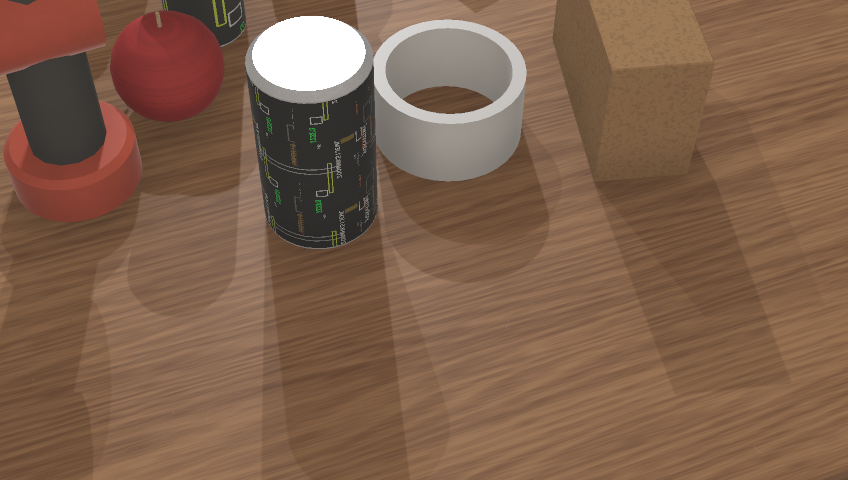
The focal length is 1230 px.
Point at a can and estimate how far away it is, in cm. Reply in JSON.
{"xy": [314, 130], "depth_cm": 62.9}
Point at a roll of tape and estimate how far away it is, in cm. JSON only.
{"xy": [453, 66], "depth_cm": 78.3}
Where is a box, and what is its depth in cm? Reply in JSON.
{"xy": [634, 83], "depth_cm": 68.3}
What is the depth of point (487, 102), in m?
0.787
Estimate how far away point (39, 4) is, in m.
0.616
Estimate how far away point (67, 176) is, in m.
0.694
